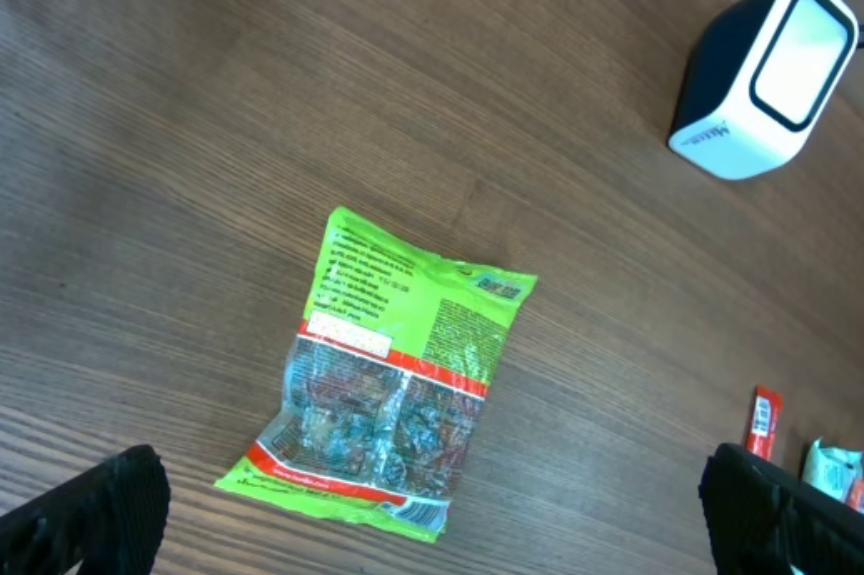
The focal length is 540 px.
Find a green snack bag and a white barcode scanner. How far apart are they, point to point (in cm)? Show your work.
Green snack bag: at (354, 459), depth: about 29.0 cm
White barcode scanner: at (776, 47), depth: about 37.1 cm
Gap in the image plane: about 38.0 cm
Depth gap = 37.1 - 29.0 = 8.1 cm
Total distance = sqrt(gap in the image plane^2 + depth gap^2) = sqrt(38.0^2 + 8.1^2) = 38.9 cm
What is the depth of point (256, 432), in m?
0.298
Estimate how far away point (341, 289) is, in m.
0.289
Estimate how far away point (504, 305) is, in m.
0.347
